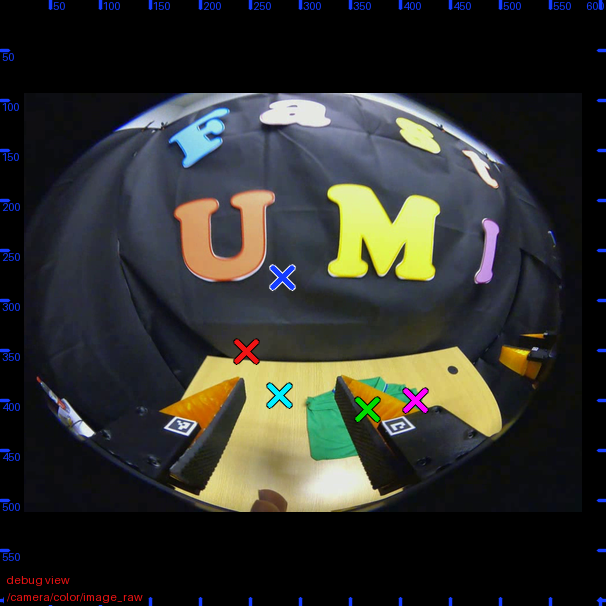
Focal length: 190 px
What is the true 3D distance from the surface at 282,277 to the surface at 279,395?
The distance is about 37.1 cm.
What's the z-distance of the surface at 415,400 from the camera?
About 40.8 cm from the camera.
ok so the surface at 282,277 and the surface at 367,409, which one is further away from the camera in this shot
That's the surface at 282,277.
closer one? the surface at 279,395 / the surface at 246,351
The surface at 279,395.
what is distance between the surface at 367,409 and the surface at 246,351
They're about 53.4 cm apart.
